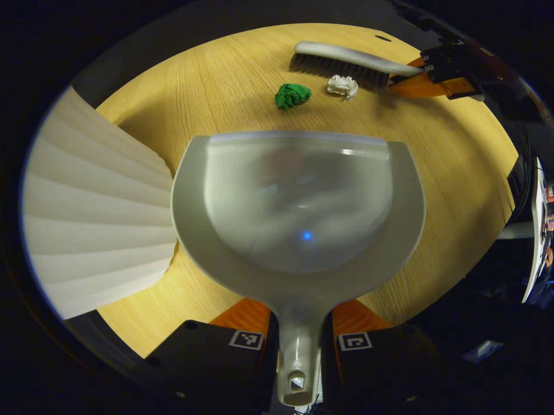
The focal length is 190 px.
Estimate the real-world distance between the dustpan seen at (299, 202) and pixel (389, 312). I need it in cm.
20.6 cm
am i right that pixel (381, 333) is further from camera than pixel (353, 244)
nope
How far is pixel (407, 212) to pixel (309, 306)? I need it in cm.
10.7 cm
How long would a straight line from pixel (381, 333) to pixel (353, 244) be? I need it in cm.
9.2 cm
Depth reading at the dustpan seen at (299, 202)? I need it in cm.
15.7 cm
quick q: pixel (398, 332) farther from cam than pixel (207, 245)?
nope
